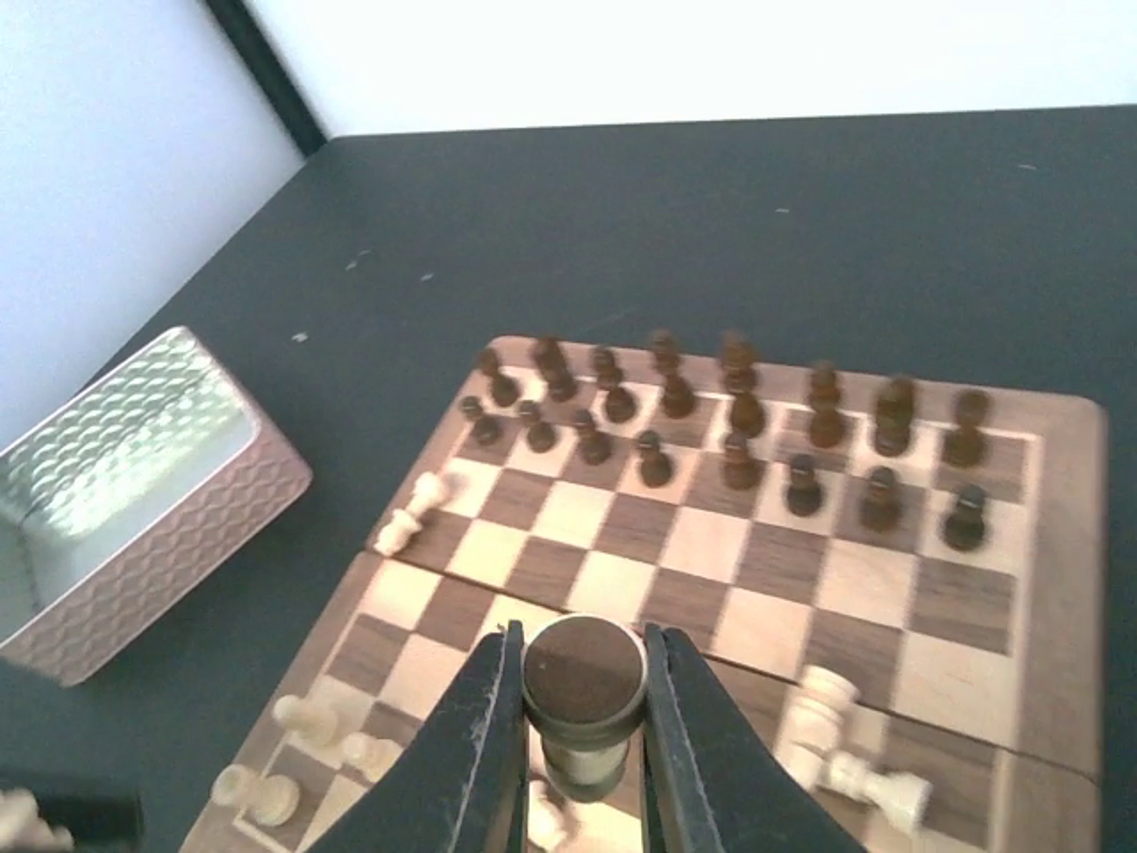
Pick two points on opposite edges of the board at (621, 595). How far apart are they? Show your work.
Physical size: about 29.7 cm
Edge pixels: (334, 595), (1098, 595)
Size in the image = 1098 - 334 = 764 px
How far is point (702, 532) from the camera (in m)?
0.284
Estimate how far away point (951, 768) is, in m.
0.208
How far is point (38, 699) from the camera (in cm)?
37.6
